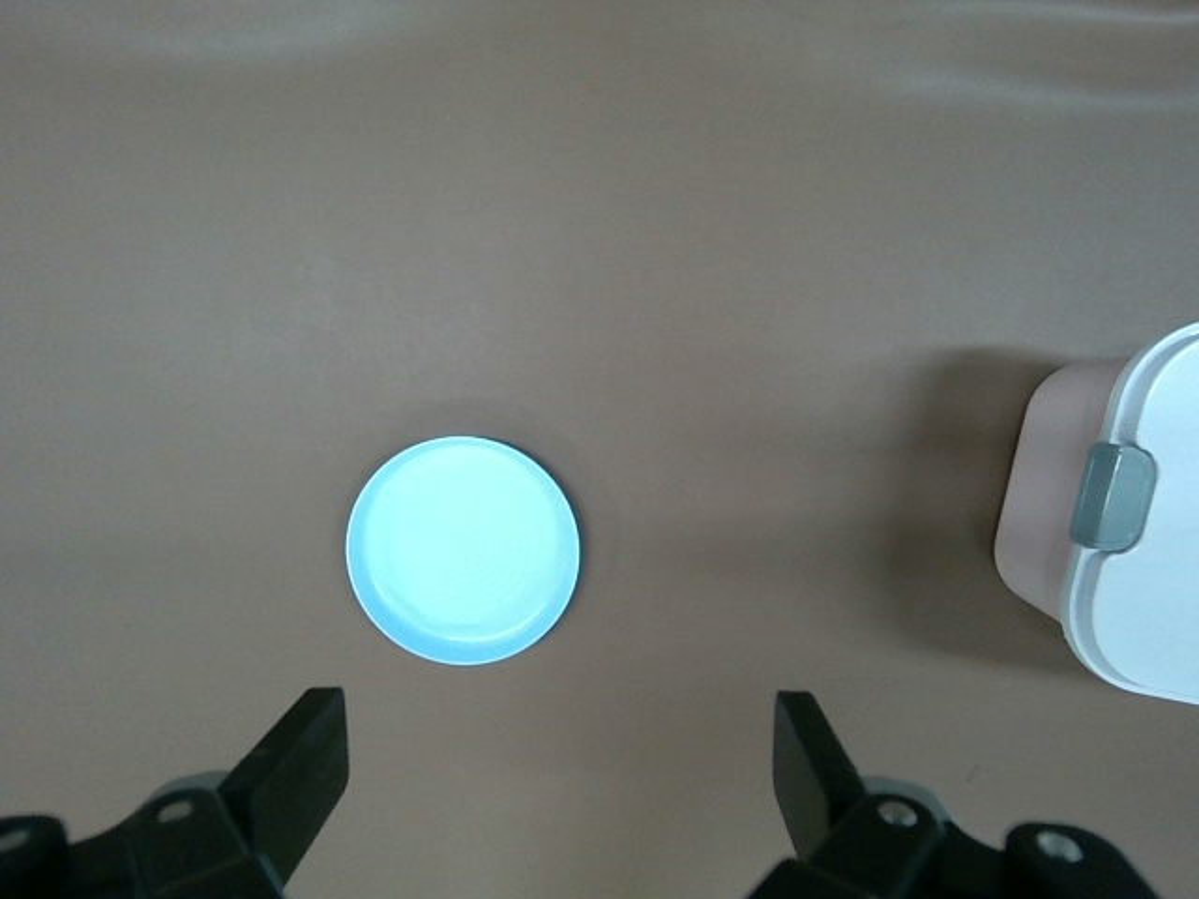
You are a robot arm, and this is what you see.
Depth comparison between the blue plate and the box: which is farther? -> The blue plate
Can I get the width of the blue plate? -> 188mm
